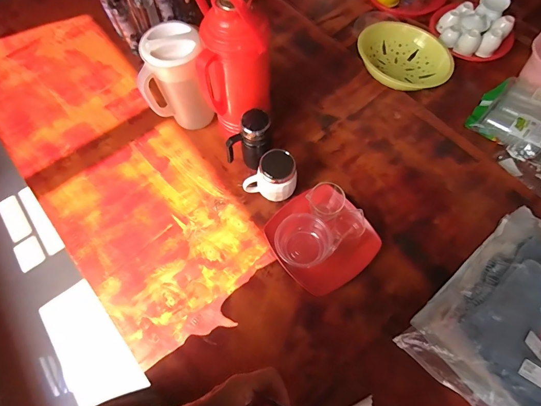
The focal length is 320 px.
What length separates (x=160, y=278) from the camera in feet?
2.28

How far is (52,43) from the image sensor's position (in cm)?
95.5

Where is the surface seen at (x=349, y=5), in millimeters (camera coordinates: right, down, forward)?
(248, -621, 1020)

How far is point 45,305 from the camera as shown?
3.832 feet

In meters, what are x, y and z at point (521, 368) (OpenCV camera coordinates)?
(0.438, 0.289, 0.590)

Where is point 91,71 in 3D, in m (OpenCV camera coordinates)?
(-0.522, -0.384, 0.916)

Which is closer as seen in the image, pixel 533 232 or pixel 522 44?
pixel 533 232

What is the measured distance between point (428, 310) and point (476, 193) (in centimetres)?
30.7

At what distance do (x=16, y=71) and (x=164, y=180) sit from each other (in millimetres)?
589

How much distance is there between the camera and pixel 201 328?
2.153 ft

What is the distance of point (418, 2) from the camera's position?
1.01 meters

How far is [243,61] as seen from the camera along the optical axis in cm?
60.4

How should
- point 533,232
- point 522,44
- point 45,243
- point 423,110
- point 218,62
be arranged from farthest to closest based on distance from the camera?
point 45,243
point 522,44
point 423,110
point 533,232
point 218,62

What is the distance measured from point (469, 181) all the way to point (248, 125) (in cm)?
53.8

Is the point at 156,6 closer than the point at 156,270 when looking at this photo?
No

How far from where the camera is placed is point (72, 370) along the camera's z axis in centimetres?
114.5

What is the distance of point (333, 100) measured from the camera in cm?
87.0

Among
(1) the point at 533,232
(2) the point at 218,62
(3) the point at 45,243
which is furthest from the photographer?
(3) the point at 45,243

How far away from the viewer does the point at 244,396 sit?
0.33m

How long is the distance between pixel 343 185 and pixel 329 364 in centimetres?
38.5

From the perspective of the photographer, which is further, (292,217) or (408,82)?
(408,82)

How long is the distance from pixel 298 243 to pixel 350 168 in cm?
22.7

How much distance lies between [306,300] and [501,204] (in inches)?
19.77
